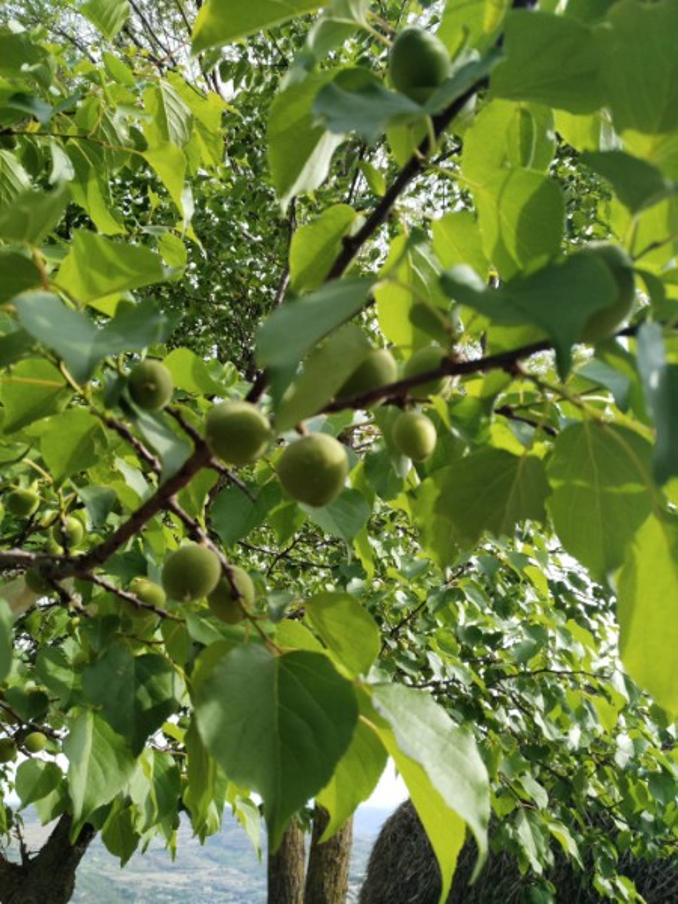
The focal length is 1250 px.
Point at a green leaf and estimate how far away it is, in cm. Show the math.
Position in the image: (436, 772)
Opposite edges: (398, 686), (476, 871)
Size in the image = √((476 - 398)² + (871 - 686)²) = 201 px
Actual size ≈ 7.3 cm
Depth = focal length · actual size / size in the image = 1250 · 7.3 / 201 = 45.4 cm
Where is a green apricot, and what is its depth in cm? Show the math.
Position in the image: (623, 293)
Opposite edges: (604, 338), (618, 246)
Size in the image = √((618 - 604)² + (338 - 246)²) = 93 px
Actual size ≈ 3.2 cm
Depth = focal length · actual size / size in the image = 1250 · 3.2 / 93 = 43.0 cm
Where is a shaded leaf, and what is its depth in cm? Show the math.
Position in the image: (276, 725)
Opposite edges: (252, 645), (279, 842)
Size in the image = √((279 - 252)² + (842 - 645)²) = 199 px
Actual size ≈ 7.3 cm
Depth = focal length · actual size / size in the image = 1250 · 7.3 / 199 = 45.9 cm
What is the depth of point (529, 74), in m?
0.43
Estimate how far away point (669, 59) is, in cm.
40.5
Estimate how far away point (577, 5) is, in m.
0.47
